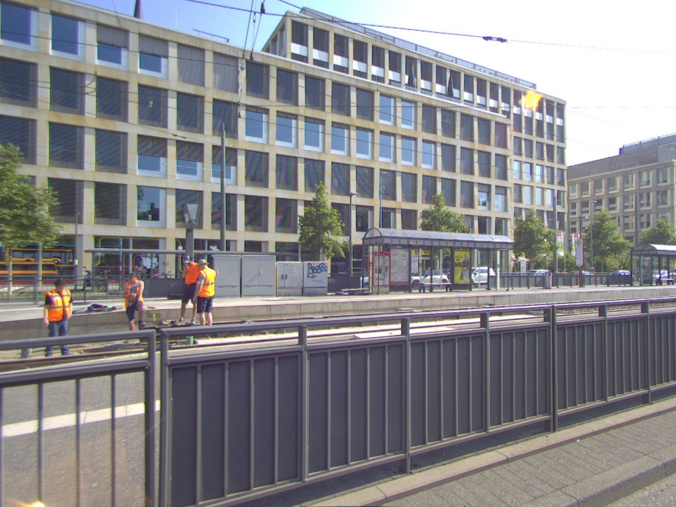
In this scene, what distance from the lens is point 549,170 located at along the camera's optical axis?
7147cm

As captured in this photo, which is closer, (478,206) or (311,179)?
(311,179)

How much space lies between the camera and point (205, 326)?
1013cm

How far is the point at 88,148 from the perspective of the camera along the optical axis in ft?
99.8

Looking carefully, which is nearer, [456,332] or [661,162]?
[456,332]

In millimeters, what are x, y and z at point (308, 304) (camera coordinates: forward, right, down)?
(13889, -979, 1643)

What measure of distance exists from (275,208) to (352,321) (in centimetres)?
2620

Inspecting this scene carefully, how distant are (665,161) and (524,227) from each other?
47307 millimetres

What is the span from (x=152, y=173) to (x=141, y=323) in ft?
80.5

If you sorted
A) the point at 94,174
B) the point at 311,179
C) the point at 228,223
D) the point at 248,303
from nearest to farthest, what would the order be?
1. the point at 248,303
2. the point at 94,174
3. the point at 228,223
4. the point at 311,179

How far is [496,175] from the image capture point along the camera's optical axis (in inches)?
1952

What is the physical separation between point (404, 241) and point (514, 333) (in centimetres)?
1416

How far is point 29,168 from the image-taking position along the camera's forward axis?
28834mm

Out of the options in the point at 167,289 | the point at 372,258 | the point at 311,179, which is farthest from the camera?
the point at 311,179

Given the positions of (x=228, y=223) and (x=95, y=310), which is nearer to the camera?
(x=95, y=310)

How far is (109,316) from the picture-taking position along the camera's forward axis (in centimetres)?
1126

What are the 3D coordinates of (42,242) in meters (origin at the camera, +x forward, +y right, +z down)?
(24.70, -17.01, -0.62)

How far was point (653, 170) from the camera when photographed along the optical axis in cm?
7173

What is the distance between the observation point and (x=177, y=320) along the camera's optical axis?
11081 mm

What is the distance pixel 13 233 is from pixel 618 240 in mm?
55058

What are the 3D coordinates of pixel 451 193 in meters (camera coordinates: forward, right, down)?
(46.64, 12.87, -6.48)

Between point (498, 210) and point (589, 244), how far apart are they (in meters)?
11.7

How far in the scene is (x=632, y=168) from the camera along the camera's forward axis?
74.0 meters
